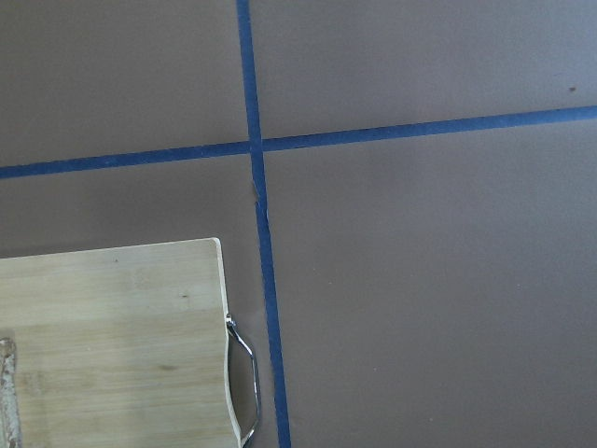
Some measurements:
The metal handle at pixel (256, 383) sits 36 centimetres from the camera.
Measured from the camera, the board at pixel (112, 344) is 35 centimetres away.
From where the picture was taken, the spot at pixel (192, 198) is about 36 centimetres away.
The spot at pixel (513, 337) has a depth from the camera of 35 centimetres.
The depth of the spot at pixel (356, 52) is 36 centimetres.
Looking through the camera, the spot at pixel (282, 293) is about 36 centimetres away.
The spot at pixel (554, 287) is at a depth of 35 centimetres.
